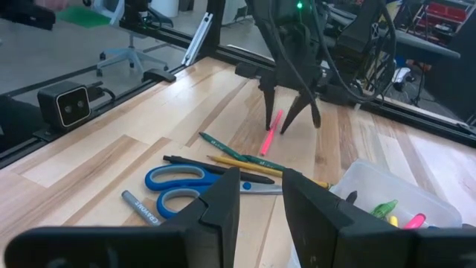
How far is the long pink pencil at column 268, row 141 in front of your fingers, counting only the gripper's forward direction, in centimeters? Approx. 27.5 cm.
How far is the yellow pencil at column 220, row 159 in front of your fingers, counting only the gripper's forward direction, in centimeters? Approx. 20.2 cm.
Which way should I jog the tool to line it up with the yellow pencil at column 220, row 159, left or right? Left, I think.
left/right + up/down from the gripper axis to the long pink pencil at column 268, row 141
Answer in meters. The gripper should go 0.039 m right and 0.093 m down.
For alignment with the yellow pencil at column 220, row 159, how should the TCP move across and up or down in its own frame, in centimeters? The in-plane displacement from the gripper axis to the yellow pencil at column 220, row 159 amounts to 3.6 cm left and 9.1 cm down.
